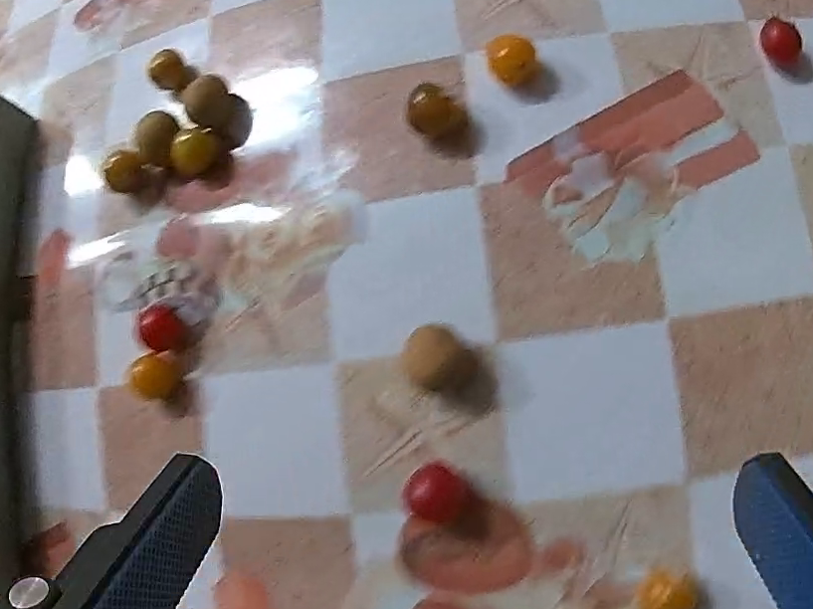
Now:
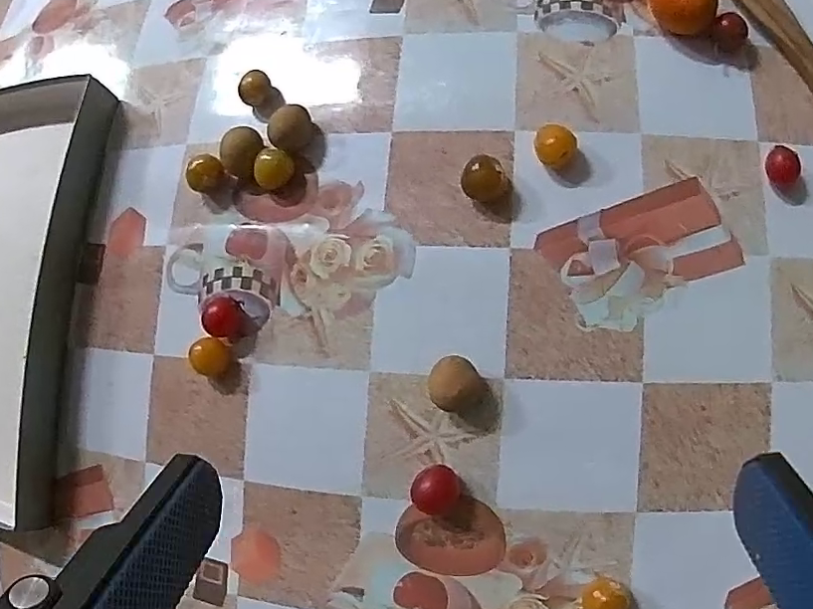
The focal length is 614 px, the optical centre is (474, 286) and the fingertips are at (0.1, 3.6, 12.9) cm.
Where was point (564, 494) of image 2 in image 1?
[594, 473]
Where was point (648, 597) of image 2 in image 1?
[719, 583]
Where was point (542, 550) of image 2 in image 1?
[580, 546]
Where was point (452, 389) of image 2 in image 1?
[432, 365]
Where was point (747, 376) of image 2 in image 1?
[791, 292]
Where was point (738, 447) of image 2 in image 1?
[797, 379]
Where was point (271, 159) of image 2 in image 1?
[188, 139]
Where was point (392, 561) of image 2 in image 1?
[400, 588]
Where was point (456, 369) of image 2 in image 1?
[433, 340]
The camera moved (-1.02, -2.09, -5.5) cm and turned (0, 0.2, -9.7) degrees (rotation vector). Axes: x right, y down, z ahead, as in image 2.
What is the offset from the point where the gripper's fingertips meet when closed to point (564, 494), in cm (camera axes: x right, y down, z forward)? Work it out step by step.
In image 1: (594, 473)
Lens distortion: small
Without the rotation = (594, 473) rotated by (0, -0.2, 9.7) degrees = (559, 490)
Shift in x = 559 − 564 = -5 px, too small to triangulate
Estimated depth ≈ 27.4 cm
Right of the camera ≈ 4.2 cm
Down from the camera ≈ 9.7 cm
Offset = (right, down, depth) − fingertips = (4.2, 9.7, 27.4) − (0.1, 3.6, 12.9) = (4.1, 6.1, 14.5) cm
Is that point where the fingertips would close? no
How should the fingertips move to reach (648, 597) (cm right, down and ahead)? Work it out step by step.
In image 1: (719, 583)
Lens distortion: significant, but it mostly cancels in the depth
Without the rotation = (719, 583) rotated by (0, -0.2, 9.7) degrees = (663, 619)
Shift in y = 619 − 597 = 22 px
Pixels from centre = 619 − 286 = 333 px
Depth = (focal length × move down − pixels from centre × move ahead) ÷ shift = (614 × (-2.09) − 333 × (-5.5)) ÷ 22 = (-1283.26 − (-1831.5)) ÷ 22 = 548.24 ÷ 22 = 24.9 cm
Right of the camera ≈ 8.1 cm
Down from the camera ≈ 14.3 cm
Offset = (right, down, depth) − fingertips = (8.1, 14.3, 24.9) − (0.1, 3.6, 12.9) = (8.0, 10.7, 12.0) cm
Is that point where the fingertips would close? no
